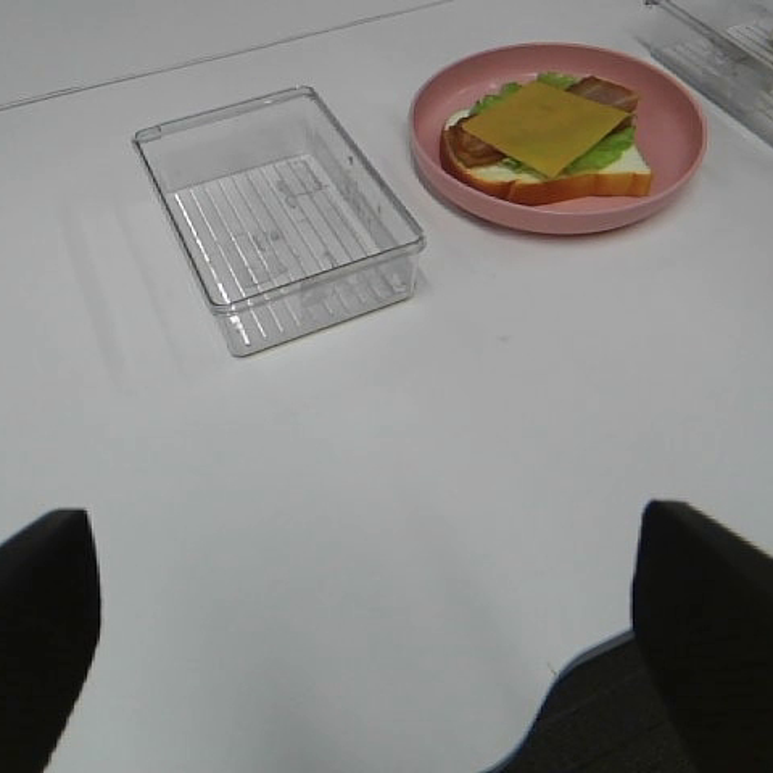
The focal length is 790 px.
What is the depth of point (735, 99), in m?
0.613
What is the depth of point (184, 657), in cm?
35.6
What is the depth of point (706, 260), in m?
0.515
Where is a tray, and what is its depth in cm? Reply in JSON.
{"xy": [277, 218], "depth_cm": 55.5}
